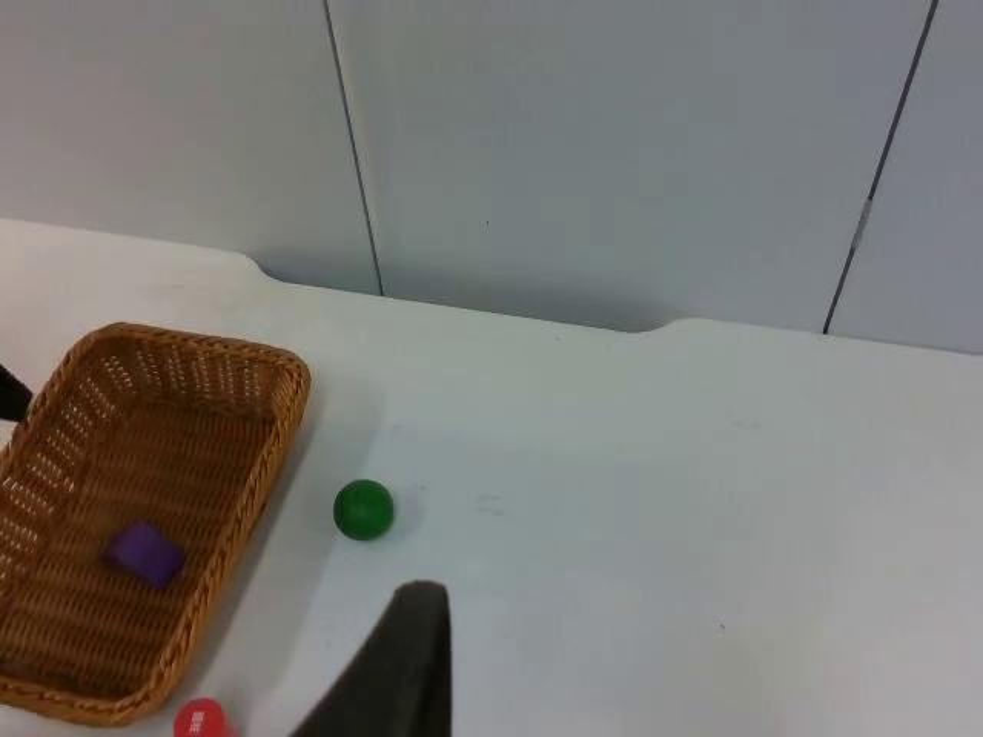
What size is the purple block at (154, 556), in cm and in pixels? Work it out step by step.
True span ≈ 4.9 cm
Opposite edges: (118, 535), (179, 572)
Apparent span = √((179 − 118)² + (572 − 535)²) = 71 px
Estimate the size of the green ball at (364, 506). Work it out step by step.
True span ≈ 4.3 cm
Opposite edges: (364, 479), (364, 539)
Apparent span = 539 − 479 = 60 px
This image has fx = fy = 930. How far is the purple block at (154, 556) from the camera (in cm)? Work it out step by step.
Depth = focal length × true span ÷ apparent span = 930 × 4.9 ÷ 71 = 64.2 cm
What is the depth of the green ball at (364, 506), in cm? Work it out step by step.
Depth = focal length × true span ÷ apparent span = 930 × 4.3 ÷ 60 = 66.7 cm
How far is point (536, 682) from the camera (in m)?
0.616
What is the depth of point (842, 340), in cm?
79.7
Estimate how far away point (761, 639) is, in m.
0.629
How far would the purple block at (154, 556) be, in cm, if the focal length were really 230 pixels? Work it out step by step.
Depth = focal length × true span ÷ apparent span = 230 × 4.9 ÷ 71 = 15.9 cm
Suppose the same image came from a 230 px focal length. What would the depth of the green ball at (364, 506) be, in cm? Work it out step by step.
Depth = focal length × true span ÷ apparent span = 230 × 4.3 ÷ 60 = 16.5 cm
